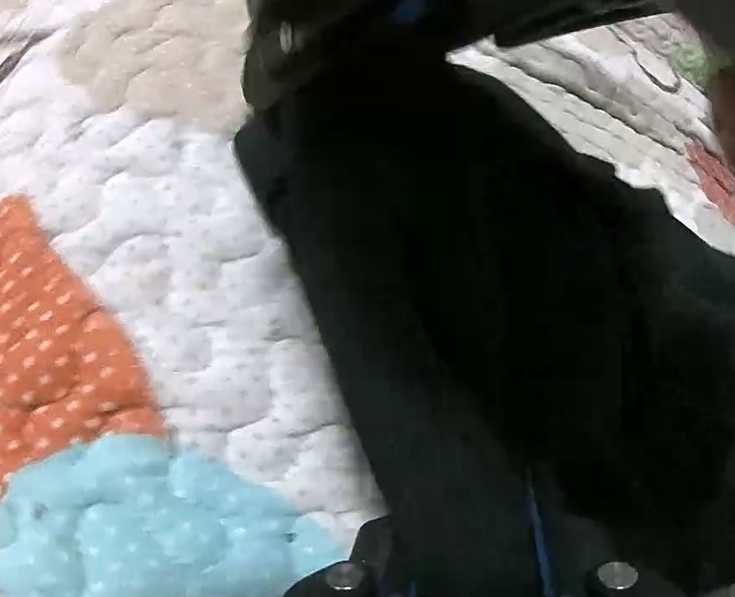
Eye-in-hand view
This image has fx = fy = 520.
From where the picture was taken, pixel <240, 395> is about 11 cm away.
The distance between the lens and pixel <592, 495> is 13 cm.
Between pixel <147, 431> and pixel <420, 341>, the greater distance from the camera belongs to pixel <420, 341>.
